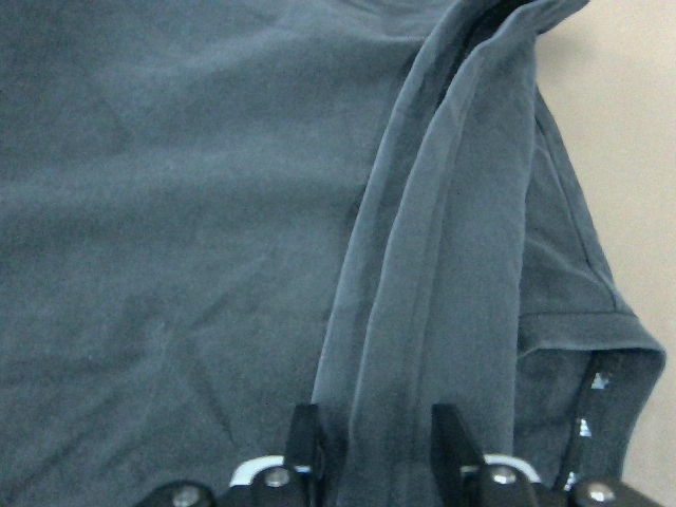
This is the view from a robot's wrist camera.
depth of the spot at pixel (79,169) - 196 mm
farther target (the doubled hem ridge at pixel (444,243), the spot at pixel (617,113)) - the spot at pixel (617,113)
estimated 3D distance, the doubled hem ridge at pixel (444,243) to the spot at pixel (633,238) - 112 mm
